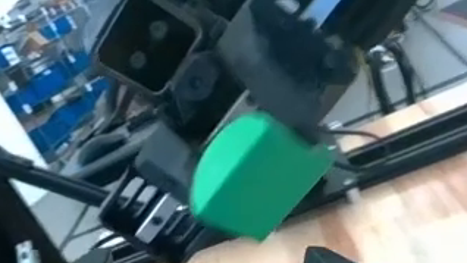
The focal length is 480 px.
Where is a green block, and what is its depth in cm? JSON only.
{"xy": [262, 169], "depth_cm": 15.5}
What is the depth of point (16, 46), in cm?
456.1
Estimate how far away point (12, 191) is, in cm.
63.1
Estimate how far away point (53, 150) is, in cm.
480.4
